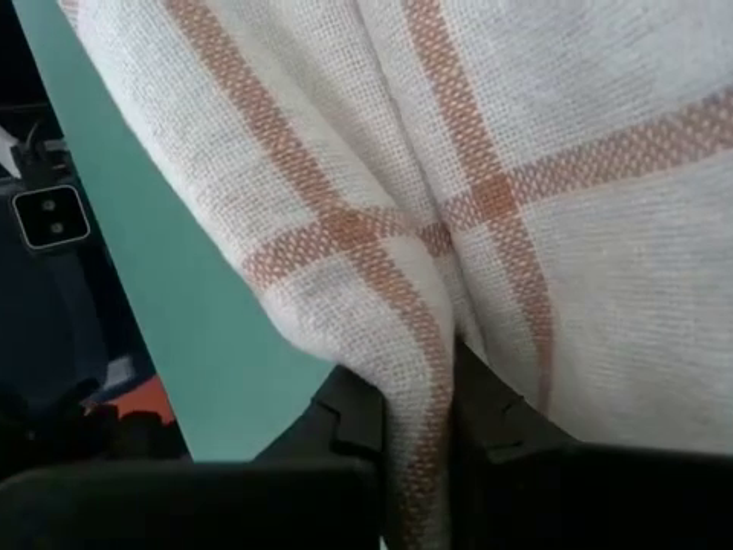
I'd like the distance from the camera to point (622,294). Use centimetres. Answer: About 8.7 cm.
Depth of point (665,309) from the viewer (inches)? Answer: About 3.3 in.
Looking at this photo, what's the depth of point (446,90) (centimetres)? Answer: About 9.7 cm.
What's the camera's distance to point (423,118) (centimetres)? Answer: About 10.2 cm.
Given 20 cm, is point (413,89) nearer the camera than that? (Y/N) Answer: Y.
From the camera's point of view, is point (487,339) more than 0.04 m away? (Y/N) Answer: Y.
